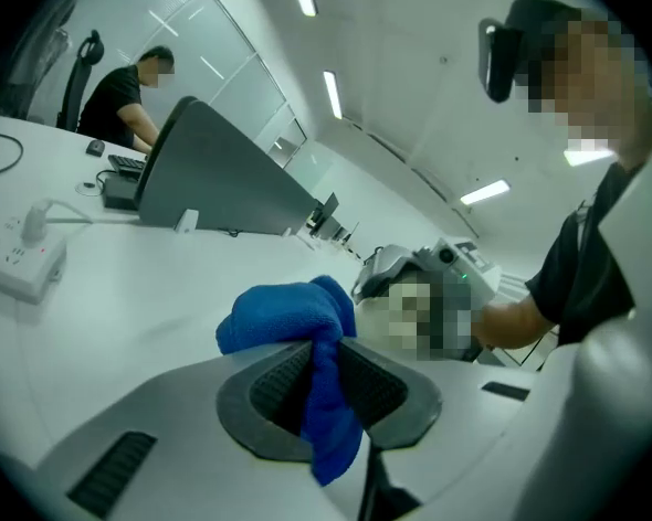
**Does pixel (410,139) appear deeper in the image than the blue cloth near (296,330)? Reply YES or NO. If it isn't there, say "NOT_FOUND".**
YES

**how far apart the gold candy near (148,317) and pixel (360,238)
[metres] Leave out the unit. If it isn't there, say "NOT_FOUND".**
NOT_FOUND

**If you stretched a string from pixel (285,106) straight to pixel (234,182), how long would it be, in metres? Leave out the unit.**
3.45

